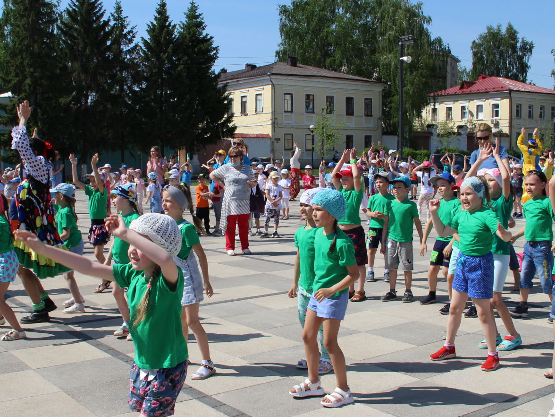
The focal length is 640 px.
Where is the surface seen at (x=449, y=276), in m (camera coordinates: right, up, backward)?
(1.77, -0.70, -6.67)

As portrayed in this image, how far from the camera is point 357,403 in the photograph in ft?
16.2

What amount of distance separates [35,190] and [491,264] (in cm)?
458

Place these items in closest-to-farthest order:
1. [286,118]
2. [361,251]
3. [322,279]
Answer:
[322,279] < [361,251] < [286,118]

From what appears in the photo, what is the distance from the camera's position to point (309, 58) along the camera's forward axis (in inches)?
2309

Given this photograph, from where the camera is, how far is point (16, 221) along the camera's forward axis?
6.69m

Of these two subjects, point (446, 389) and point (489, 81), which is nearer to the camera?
point (446, 389)

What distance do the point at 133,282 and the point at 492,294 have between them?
3.55 m

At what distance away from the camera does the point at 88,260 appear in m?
3.07

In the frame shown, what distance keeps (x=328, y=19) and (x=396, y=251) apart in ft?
174

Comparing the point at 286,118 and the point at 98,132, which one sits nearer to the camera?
the point at 98,132

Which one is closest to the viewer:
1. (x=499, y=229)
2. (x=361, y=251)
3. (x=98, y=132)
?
(x=499, y=229)

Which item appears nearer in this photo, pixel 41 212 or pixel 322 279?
pixel 322 279

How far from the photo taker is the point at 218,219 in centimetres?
1693

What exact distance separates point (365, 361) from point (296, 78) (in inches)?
1850

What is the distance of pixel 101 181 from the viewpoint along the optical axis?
879cm

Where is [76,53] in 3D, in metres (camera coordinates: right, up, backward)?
(-13.20, 10.13, -42.02)

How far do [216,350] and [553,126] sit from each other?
2812 inches

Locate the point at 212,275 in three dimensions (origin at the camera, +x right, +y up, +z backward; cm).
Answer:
(-107, -110, -1053)

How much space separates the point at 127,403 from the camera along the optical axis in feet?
16.3

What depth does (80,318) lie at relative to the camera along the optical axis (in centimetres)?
765

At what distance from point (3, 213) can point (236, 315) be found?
9.70ft

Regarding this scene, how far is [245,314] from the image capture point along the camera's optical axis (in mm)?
7863
